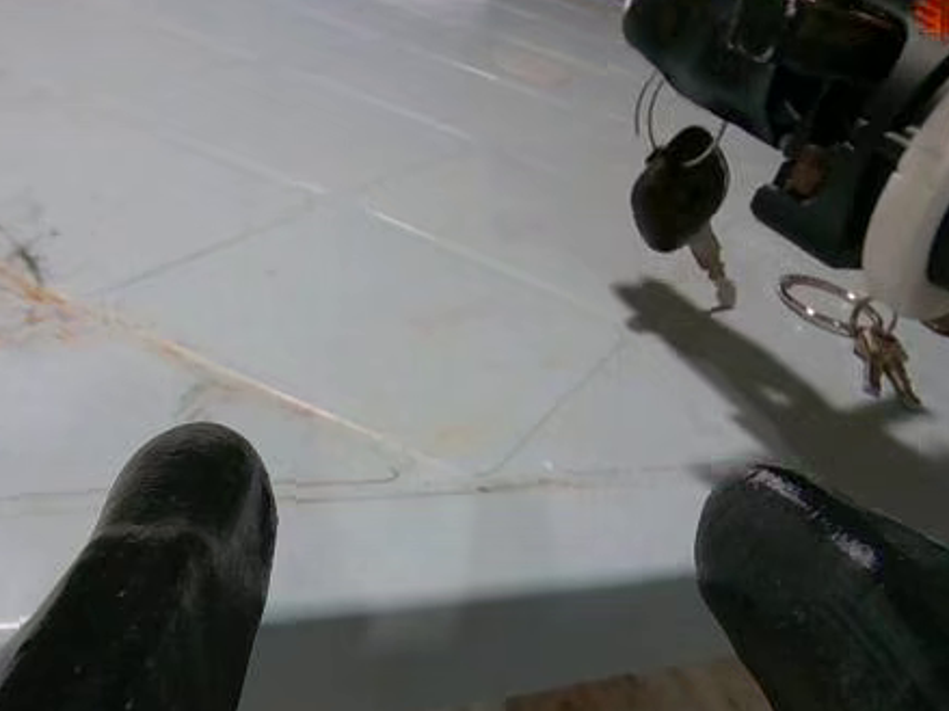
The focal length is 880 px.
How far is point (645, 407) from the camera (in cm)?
25.4
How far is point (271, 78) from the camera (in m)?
0.398
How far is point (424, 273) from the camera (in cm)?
28.3
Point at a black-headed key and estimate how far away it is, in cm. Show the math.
Position in the image: (682, 191)
Edge pixels: (634, 219), (712, 217)
Size in the image = √((712 − 634)² + (219 − 217)²) = 78 px
Real size ≈ 2.3 cm
Distance = focal length × real size ÷ size in the image = 880 × 2.3 ÷ 78 = 25.9 cm
